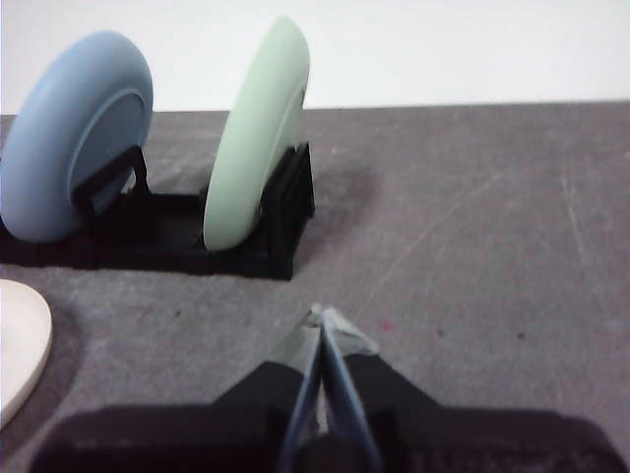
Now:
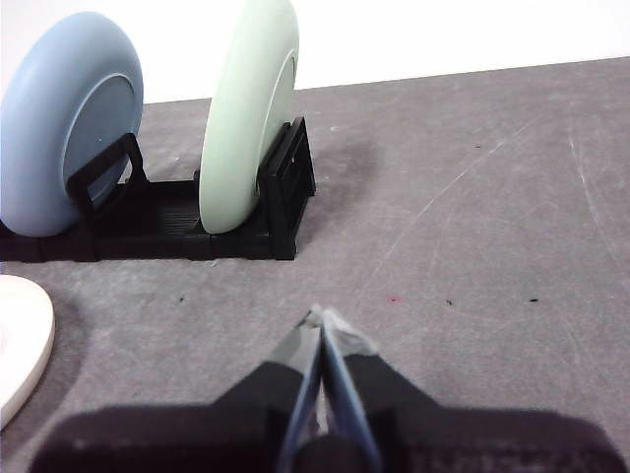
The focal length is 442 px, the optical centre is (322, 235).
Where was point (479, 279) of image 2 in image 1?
[470, 311]
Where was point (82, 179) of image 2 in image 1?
[87, 189]
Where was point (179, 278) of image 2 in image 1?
[177, 292]
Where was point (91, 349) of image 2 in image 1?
[86, 359]
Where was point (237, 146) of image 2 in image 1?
[245, 170]
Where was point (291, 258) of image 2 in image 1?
[288, 279]
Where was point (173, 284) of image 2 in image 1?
[171, 297]
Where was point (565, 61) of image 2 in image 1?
[561, 100]
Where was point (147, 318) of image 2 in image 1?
[143, 331]
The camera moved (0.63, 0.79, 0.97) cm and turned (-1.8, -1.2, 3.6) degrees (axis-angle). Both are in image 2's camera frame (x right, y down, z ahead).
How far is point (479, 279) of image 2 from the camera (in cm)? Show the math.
Same point in image 1: (470, 311)
Lens distortion: small
Corrected for the turn = (470, 311) rotated by (1.8, 1.2, -3.6) degrees = (484, 288)
Disparity in y = 288 - 279 = 9 px, too small to triangulate
Estimated depth: about 31.2 cm
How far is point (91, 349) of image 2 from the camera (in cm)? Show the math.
Same point in image 1: (86, 359)
Lens distortion: small
Corrected for the turn = (86, 359) rotated by (1.8, 1.2, -3.6) degrees = (107, 357)
Disparity in x = 107 - 91 = 16 px
Pixels from centre = 107 - 322 = -215 px
Depth = (focal length * move right - pixels from centre * move ahead) / disparity = (442 * 0.63 - (-215) * 0.97) / 16 = (278.46 - (-208.55)) / 16 = 487.01 / 16 = 30.4 cm
